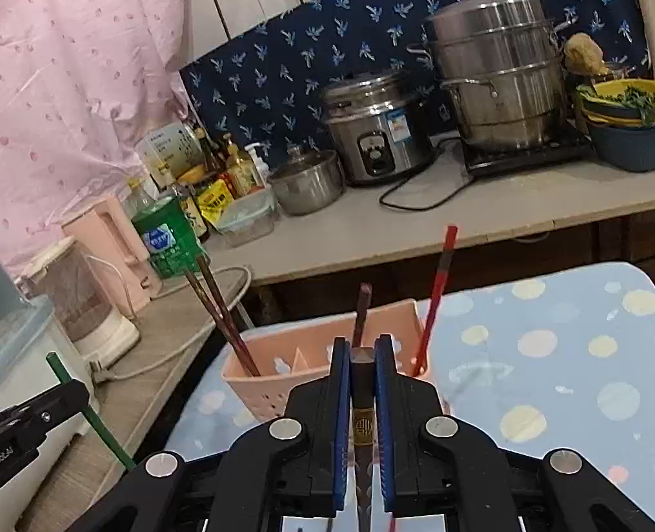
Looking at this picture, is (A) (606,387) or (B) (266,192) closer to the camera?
(A) (606,387)

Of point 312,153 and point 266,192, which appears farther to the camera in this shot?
point 266,192

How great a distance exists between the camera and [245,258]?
0.893 meters

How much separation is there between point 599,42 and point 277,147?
1070 mm

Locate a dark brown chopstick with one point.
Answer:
(361, 427)

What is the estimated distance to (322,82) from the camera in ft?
3.679

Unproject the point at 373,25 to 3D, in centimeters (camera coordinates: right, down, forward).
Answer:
(11.8, -67.5, 97.5)

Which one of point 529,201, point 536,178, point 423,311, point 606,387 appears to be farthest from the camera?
point 536,178

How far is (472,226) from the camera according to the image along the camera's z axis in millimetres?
648

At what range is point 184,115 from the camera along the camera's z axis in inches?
50.22

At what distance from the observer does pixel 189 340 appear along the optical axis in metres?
0.613

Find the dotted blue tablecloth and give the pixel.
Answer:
[568,366]

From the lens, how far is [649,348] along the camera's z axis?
0.328m

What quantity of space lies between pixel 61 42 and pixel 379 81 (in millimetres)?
867

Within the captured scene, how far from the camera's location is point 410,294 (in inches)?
32.92

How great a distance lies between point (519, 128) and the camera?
706mm

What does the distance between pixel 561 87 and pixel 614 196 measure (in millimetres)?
282

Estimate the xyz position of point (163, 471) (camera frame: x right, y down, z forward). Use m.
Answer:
(-0.033, 0.040, 0.066)

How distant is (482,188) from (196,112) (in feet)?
3.323
